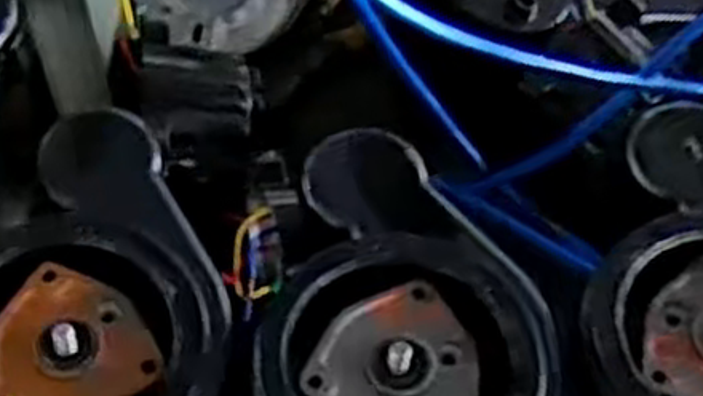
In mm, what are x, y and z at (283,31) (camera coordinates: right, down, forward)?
(-42, -101, 727)

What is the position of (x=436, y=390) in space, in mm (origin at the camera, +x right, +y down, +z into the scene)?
(33, 74, 455)

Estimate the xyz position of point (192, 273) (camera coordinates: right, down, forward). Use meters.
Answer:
(-0.064, 0.031, 0.471)

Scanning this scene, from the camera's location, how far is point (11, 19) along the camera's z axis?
528mm

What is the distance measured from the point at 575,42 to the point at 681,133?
161 mm

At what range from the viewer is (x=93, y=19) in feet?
1.967

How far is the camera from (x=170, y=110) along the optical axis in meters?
0.622

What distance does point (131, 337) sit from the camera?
1.508 ft

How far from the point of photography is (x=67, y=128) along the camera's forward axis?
49.9cm

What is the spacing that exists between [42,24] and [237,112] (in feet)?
0.359

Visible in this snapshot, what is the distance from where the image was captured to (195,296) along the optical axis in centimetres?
46.6

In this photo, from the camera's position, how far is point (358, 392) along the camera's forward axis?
1.482 ft

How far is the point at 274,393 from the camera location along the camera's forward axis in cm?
44.1

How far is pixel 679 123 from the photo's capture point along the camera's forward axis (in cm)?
51.8
